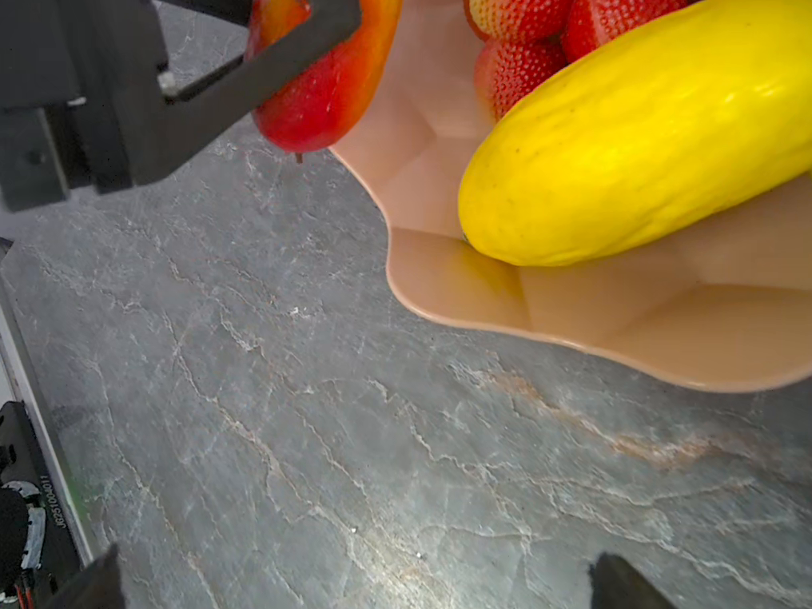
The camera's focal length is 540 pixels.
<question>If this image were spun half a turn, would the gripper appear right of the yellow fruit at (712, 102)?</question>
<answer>yes</answer>
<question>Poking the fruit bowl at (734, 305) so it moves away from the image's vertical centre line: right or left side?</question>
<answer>left</answer>
